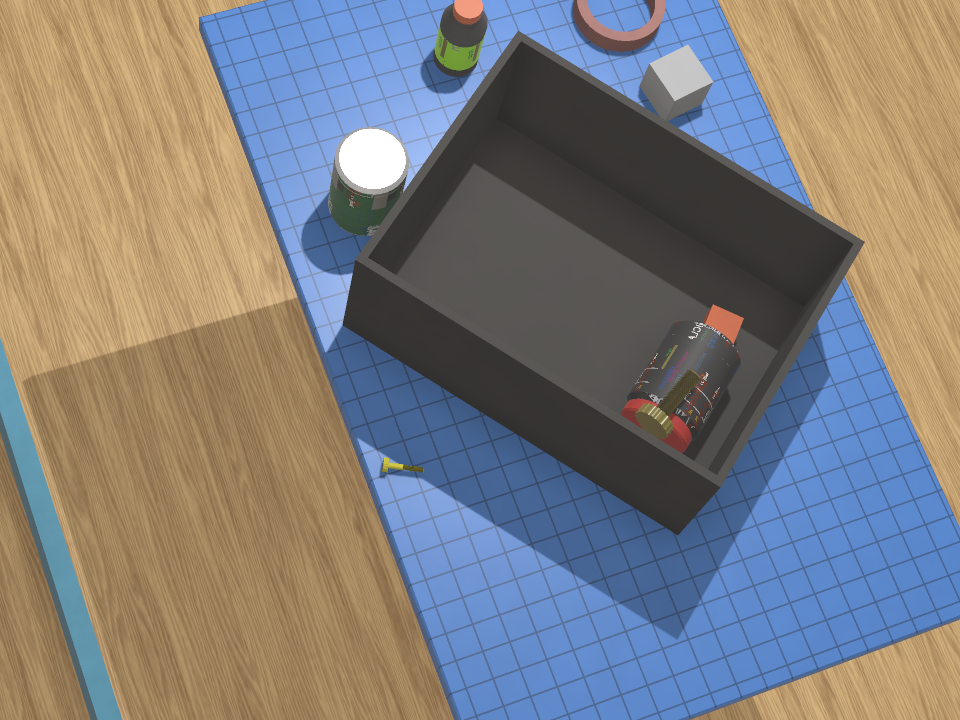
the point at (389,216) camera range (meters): 1.85
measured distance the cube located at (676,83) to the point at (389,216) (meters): 0.41
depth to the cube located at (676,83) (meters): 2.09
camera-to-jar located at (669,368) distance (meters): 1.94
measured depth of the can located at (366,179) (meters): 1.93
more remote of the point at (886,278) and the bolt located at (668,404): point at (886,278)
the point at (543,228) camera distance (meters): 2.06
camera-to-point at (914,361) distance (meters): 2.87
